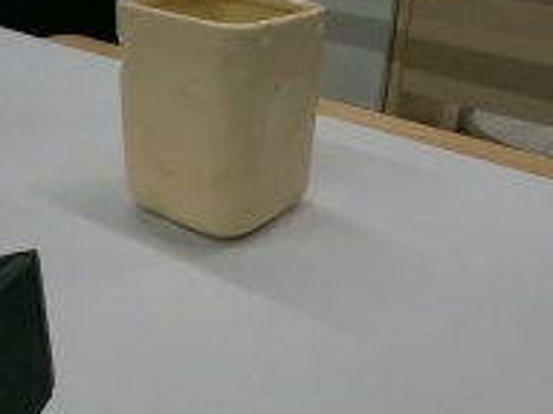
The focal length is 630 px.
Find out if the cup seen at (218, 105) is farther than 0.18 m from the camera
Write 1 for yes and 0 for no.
1
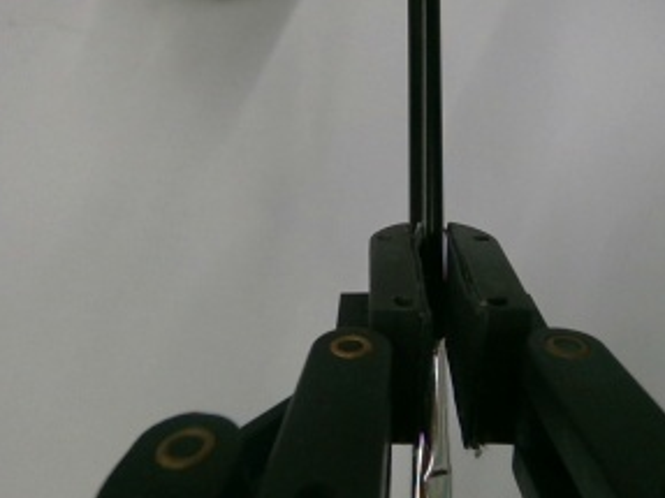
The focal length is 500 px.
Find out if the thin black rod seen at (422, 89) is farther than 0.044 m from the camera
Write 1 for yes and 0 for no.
1
